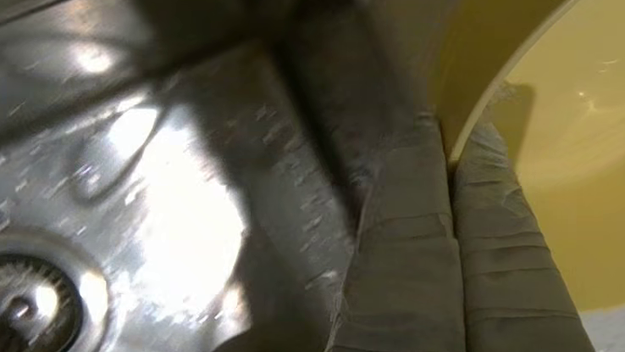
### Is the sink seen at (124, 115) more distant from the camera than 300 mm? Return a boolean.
true

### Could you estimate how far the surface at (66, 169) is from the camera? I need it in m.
0.411

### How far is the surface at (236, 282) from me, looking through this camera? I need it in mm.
435

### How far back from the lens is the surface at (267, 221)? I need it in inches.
17.1

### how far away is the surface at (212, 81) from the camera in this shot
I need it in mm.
416

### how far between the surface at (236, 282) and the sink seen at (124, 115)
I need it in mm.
148

